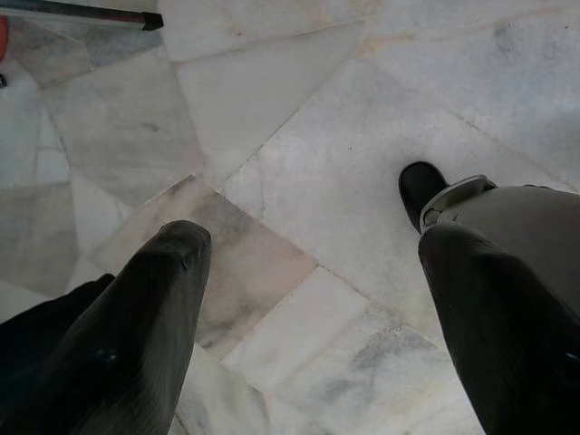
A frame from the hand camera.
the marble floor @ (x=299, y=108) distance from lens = 61.3 centimeters.
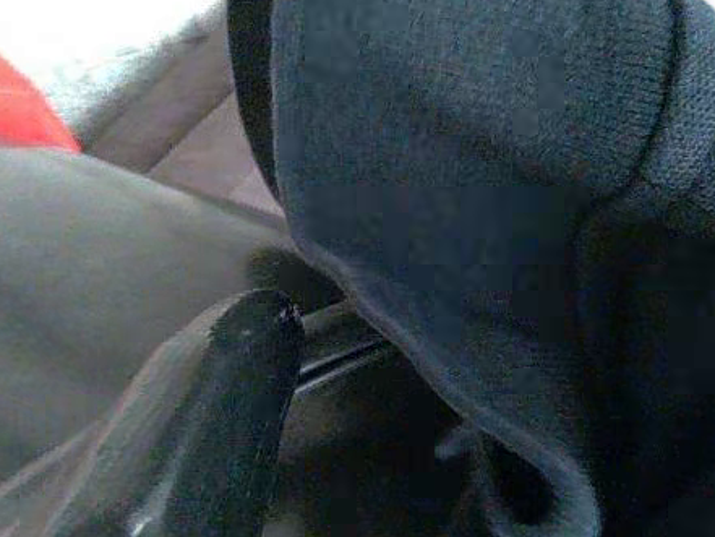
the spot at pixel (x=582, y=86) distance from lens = 8.4 centimeters.
